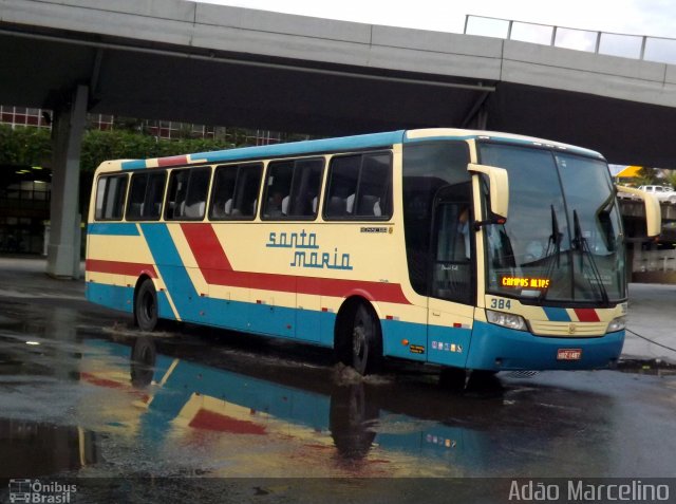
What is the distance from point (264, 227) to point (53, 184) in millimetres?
19750

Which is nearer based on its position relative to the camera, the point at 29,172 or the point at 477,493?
the point at 477,493

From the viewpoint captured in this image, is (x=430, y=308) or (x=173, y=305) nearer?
(x=430, y=308)

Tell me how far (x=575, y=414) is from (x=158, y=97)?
2371cm

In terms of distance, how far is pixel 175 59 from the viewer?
27.7 meters

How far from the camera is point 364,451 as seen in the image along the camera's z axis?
828cm

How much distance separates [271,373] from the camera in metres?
12.9

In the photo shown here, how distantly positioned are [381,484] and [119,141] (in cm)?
4451

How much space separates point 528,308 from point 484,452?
2.92 meters

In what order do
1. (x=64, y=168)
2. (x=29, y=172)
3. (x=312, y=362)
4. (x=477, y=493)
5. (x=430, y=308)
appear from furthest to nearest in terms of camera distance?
(x=29, y=172)
(x=64, y=168)
(x=312, y=362)
(x=430, y=308)
(x=477, y=493)

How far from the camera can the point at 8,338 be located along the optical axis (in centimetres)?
1496

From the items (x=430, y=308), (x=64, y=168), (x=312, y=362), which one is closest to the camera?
(x=430, y=308)

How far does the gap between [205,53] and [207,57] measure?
24 centimetres

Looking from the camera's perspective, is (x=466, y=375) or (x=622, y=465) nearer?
(x=622, y=465)

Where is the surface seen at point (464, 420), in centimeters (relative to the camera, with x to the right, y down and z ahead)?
(131, 174, 1006)

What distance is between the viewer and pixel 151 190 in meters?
17.6

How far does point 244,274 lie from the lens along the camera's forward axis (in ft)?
49.2

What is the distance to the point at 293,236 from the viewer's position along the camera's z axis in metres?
14.0

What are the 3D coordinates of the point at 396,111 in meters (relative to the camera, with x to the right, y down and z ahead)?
(1.94, -4.65, 32.19)

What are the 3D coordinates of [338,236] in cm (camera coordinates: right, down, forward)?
(1, -21, 1311)

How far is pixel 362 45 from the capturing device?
26.1 meters

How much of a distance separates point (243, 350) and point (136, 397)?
537 centimetres

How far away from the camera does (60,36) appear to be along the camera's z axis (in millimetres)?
25719
